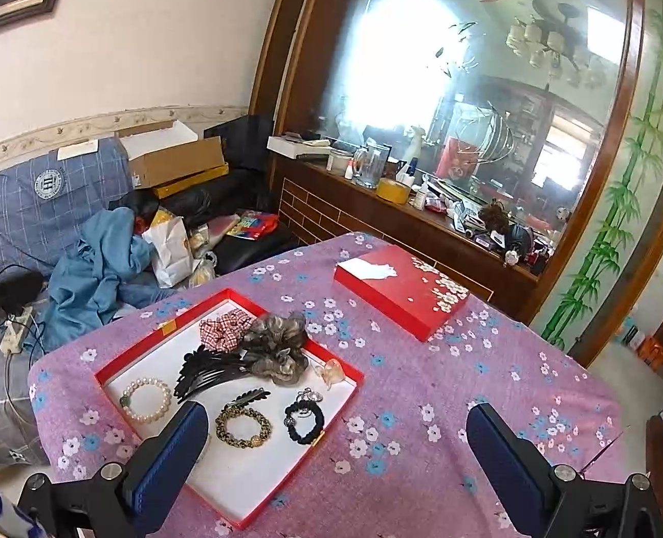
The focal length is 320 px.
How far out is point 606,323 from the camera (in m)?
0.643

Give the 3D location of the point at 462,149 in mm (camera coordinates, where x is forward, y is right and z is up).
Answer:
(1012, 462, 446)

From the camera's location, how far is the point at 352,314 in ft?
1.888

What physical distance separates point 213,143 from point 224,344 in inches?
38.46

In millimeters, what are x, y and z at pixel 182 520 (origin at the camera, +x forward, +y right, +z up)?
(214, -155, -245)

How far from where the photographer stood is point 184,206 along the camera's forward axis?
1064mm

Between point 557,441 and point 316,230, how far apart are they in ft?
3.589

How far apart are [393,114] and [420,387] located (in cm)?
108.9

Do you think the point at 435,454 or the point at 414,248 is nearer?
the point at 435,454

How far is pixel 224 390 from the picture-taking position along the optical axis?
36.7 cm

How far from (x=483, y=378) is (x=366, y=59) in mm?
1333

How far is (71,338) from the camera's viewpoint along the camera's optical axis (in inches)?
27.44

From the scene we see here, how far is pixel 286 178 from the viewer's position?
135.9cm

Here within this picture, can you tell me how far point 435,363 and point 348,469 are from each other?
0.880ft

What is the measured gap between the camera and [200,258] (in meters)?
1.105

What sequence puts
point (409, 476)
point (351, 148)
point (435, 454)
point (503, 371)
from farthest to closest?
1. point (351, 148)
2. point (503, 371)
3. point (435, 454)
4. point (409, 476)

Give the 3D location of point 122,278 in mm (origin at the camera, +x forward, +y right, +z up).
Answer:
(855, -672, -7)

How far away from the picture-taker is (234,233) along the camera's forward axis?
1.234 meters

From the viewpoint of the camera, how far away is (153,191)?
1073 millimetres

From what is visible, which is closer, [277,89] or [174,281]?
[174,281]

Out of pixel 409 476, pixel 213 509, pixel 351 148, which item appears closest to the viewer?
pixel 213 509

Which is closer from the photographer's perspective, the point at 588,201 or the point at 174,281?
the point at 588,201

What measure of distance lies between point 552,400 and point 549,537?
0.639 m
